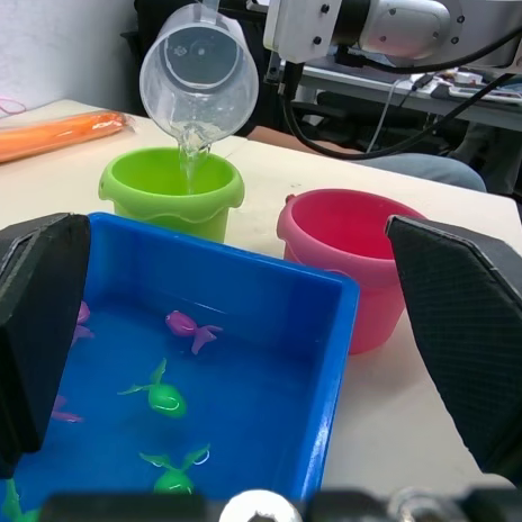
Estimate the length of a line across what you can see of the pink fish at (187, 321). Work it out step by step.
Actual size ≈ 3.3 cm
Endpoints: (176, 310), (207, 341)
Size in the image = √((207 − 176)² + (341 − 310)²) = 44 px
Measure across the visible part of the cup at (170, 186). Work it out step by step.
Actual size ≈ 11.0 cm
Endpoints: (104, 169), (239, 204)
Size in the image = √((239 − 104)² + (204 − 169)²) = 139 px
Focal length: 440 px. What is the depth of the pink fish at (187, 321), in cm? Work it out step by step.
Depth = focal length × actual size ÷ size in the image = 440 × 3.3 ÷ 44 = 33.0 cm
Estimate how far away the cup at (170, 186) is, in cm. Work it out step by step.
Depth = focal length × actual size ÷ size in the image = 440 × 11.0 ÷ 139 = 34.8 cm
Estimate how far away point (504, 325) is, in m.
0.06
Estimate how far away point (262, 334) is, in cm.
30.6
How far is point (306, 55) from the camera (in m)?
0.31
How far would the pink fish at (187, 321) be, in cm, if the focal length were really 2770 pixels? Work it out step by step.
Depth = focal length × actual size ÷ size in the image = 2770 × 3.3 ÷ 44 = 207.8 cm
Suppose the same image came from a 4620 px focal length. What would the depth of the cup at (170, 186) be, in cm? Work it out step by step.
Depth = focal length × actual size ÷ size in the image = 4620 × 11.0 ÷ 139 = 365.6 cm
